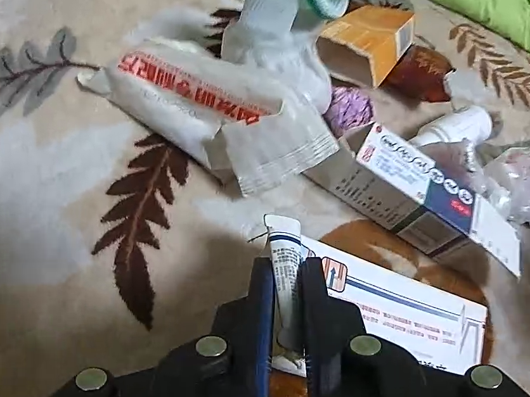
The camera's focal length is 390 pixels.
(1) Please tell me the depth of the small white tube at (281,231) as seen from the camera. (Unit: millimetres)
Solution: 139
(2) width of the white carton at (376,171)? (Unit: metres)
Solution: 0.040
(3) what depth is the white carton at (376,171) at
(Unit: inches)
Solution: 6.9
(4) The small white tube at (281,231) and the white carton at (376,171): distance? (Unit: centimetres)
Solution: 5.9
